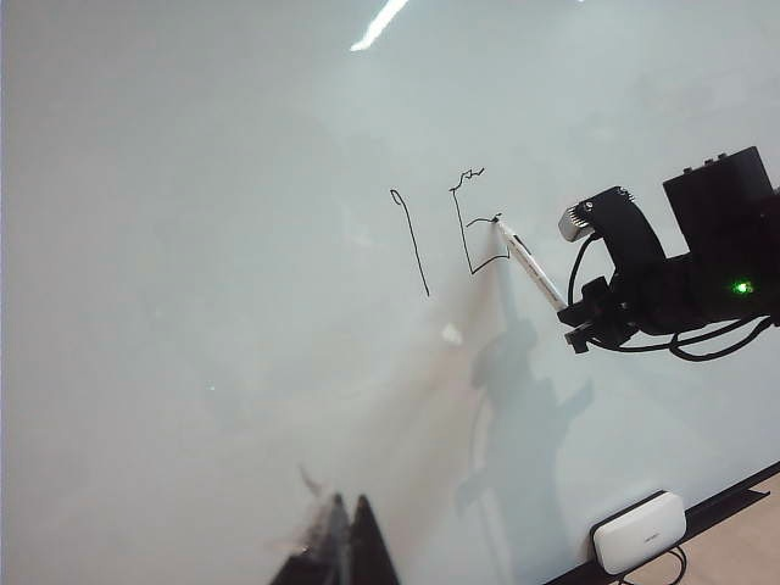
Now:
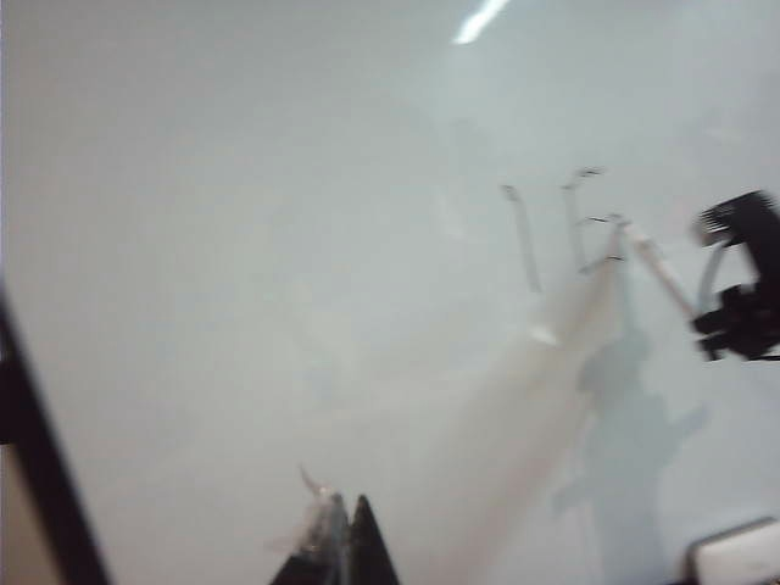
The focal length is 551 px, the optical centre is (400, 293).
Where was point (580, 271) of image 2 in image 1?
[471, 271]
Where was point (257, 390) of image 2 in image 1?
[137, 420]
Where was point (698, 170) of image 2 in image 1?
[569, 167]
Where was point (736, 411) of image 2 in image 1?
[620, 392]
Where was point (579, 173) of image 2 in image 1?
[464, 175]
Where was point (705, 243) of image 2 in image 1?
[571, 238]
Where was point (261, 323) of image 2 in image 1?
[135, 347]
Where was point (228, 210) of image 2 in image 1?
[88, 226]
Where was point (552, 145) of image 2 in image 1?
[431, 148]
